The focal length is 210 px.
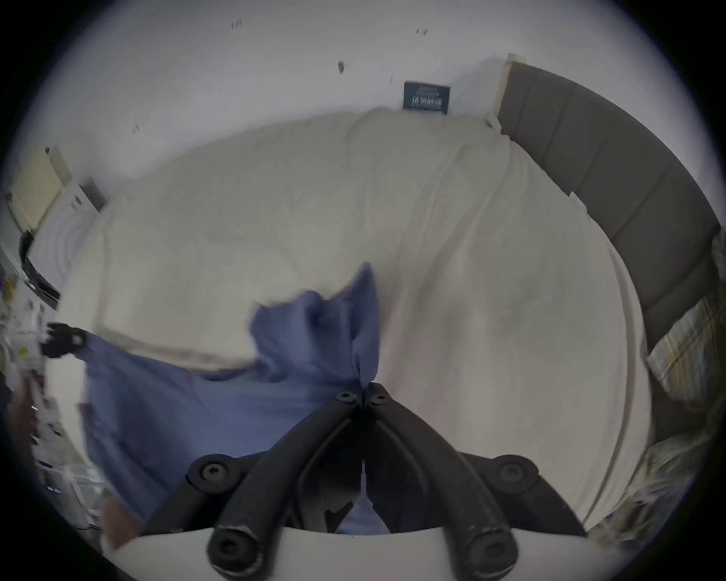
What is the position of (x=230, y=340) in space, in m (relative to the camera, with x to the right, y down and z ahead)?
(-0.151, 0.056, 0.212)

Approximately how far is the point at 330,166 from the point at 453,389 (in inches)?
15.97

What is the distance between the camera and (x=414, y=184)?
0.318m

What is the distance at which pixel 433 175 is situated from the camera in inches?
13.09

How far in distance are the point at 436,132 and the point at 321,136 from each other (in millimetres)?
310

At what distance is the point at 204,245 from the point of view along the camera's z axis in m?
0.280

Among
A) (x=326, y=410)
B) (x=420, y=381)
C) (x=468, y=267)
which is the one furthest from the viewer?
(x=468, y=267)

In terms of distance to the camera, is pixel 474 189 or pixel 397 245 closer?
pixel 397 245

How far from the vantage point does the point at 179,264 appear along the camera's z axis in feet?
0.873

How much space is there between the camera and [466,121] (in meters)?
0.559

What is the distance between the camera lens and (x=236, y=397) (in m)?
0.170

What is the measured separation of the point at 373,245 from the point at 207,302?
22.8 centimetres

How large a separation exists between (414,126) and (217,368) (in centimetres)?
70.1

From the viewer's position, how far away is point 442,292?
0.225 m

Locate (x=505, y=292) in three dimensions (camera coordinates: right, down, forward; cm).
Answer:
(17.0, 0.2, 22.1)

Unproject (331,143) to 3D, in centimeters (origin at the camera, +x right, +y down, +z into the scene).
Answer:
(-7.3, -34.3, 42.2)

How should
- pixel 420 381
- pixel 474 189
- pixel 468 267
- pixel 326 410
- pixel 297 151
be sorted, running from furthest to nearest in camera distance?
pixel 297 151 → pixel 474 189 → pixel 468 267 → pixel 420 381 → pixel 326 410

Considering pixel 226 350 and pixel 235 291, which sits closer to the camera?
pixel 226 350

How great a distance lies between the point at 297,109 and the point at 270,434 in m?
0.935

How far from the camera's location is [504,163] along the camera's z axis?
37.1 centimetres

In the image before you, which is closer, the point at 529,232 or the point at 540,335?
the point at 540,335

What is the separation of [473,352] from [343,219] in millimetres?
230

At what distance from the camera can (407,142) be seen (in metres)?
0.416
